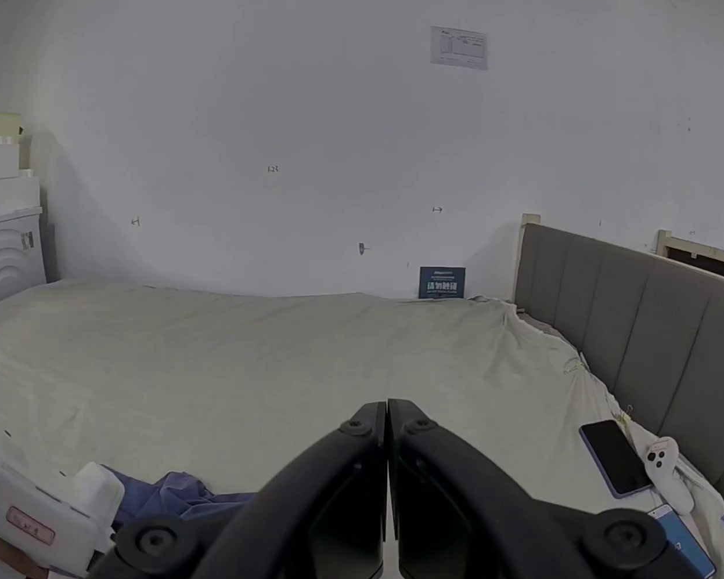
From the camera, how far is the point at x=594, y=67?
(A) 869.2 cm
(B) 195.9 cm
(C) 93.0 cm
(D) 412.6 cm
C
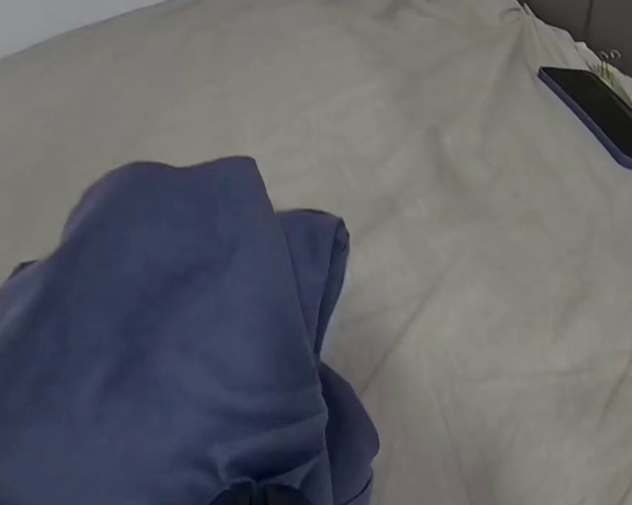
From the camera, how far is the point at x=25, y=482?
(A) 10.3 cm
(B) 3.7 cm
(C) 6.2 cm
A
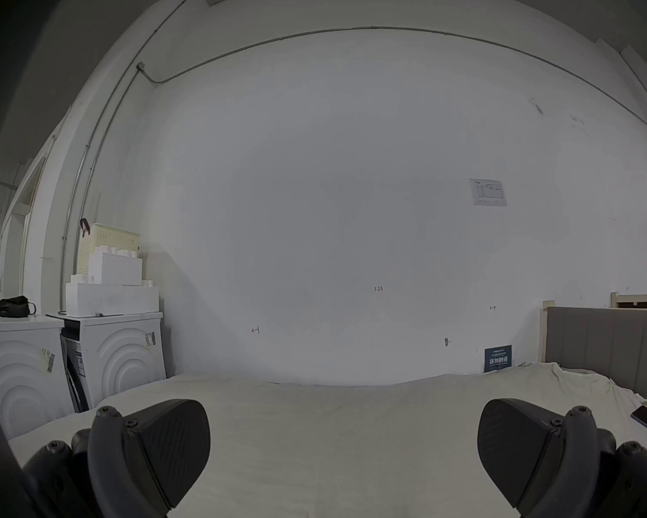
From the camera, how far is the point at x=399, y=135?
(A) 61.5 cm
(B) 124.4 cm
B
